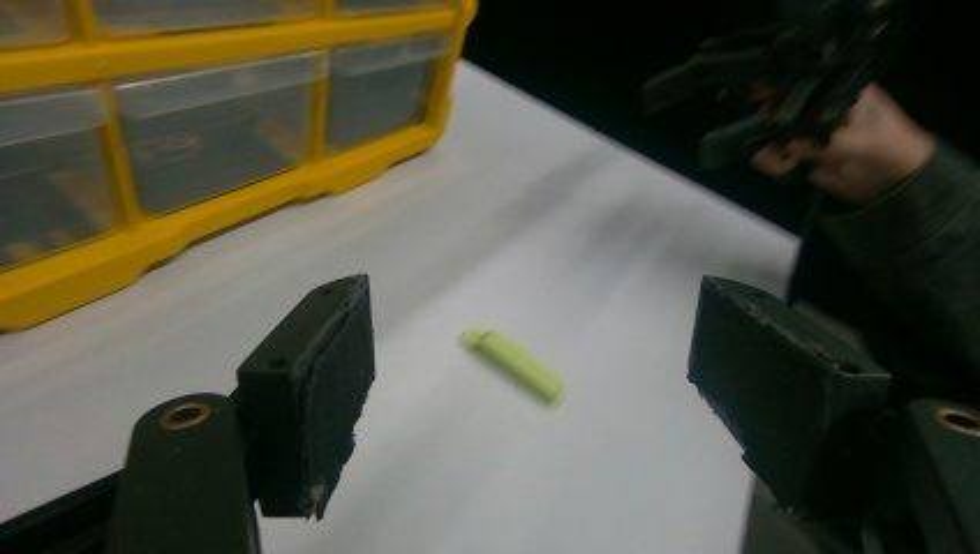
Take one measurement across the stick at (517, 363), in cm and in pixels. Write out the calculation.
Actual span: about 6.7 cm
Edges: (470, 330), (561, 394)
Span in the image = sqrt((561 - 470)^2 + (394 - 330)^2) = 111 px
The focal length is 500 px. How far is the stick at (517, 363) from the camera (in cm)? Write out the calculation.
Depth = focal length * actual span / span in the image = 500 * 6.7 / 111 = 30.2 cm
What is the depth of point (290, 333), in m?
0.08
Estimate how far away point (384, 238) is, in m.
0.35
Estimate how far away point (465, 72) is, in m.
0.59
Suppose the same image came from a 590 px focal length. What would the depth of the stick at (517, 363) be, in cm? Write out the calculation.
Depth = focal length * actual span / span in the image = 590 * 6.7 / 111 = 35.6 cm
